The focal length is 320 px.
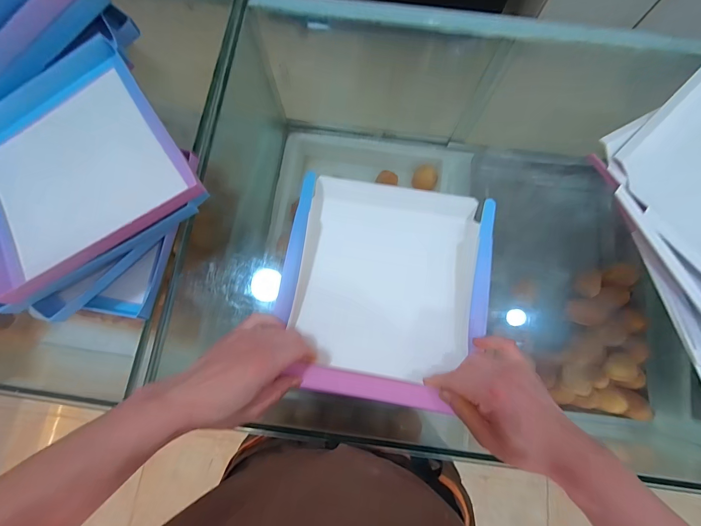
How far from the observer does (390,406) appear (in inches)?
24.82

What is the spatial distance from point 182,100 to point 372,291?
0.528 meters

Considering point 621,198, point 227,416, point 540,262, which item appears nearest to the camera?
point 227,416

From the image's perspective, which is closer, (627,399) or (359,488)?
(359,488)

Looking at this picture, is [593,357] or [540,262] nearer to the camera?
[593,357]

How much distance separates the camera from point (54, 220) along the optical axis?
407mm

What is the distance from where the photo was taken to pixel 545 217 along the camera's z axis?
0.799m

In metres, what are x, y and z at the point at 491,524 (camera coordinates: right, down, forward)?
(0.544, 1.009, 1.250)

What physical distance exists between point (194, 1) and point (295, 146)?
31.9 cm

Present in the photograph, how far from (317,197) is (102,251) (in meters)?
0.252

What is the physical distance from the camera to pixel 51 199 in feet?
1.343

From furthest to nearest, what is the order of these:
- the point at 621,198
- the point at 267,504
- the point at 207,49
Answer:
the point at 207,49 → the point at 621,198 → the point at 267,504

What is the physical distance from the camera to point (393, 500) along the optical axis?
258 millimetres

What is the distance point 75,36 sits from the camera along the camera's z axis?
400 millimetres

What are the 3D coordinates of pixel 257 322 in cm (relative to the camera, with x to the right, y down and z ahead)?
(-10.6, 6.8, 37.0)

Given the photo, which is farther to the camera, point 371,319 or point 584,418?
point 584,418

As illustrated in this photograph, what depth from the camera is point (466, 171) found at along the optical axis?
78.0 centimetres

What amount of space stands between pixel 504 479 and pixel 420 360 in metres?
1.249

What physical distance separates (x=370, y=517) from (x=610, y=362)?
0.669m

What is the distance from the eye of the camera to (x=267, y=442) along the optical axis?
0.404m

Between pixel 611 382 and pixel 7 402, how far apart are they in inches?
83.97

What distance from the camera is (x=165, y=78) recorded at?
1.903 feet

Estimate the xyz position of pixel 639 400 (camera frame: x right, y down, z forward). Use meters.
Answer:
(0.595, 0.282, 0.667)
